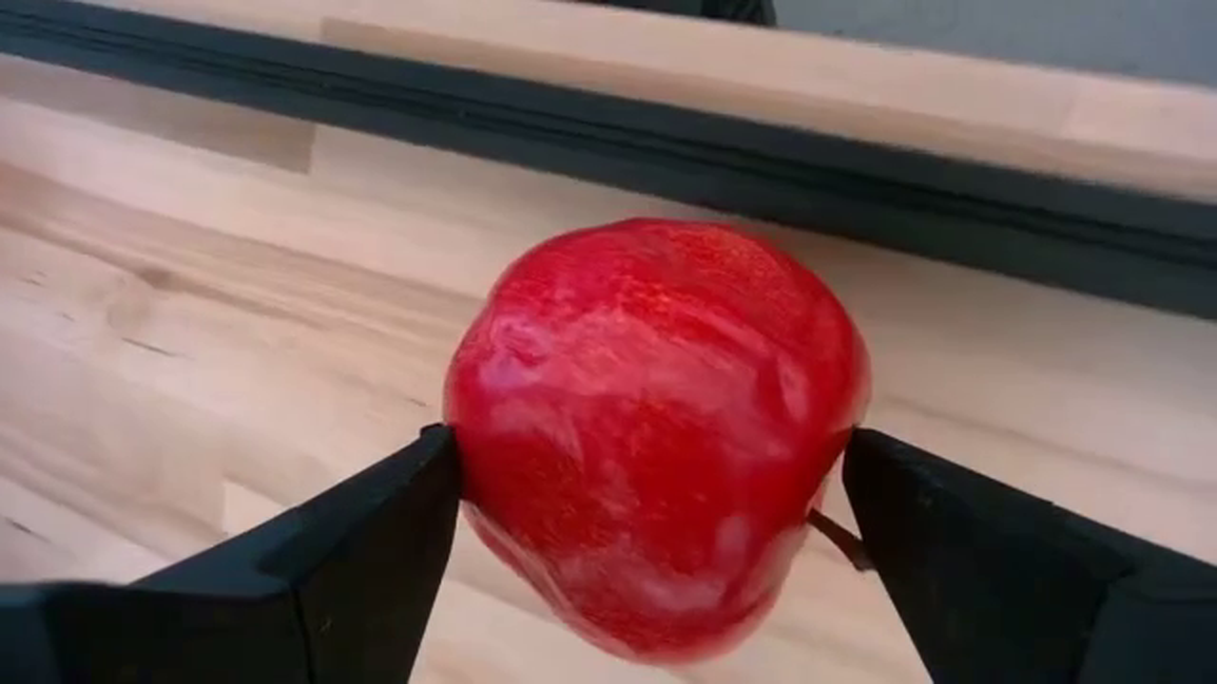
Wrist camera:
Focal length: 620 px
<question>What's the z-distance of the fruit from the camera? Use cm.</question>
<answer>9</answer>
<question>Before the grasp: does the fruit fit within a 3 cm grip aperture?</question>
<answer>Nope</answer>
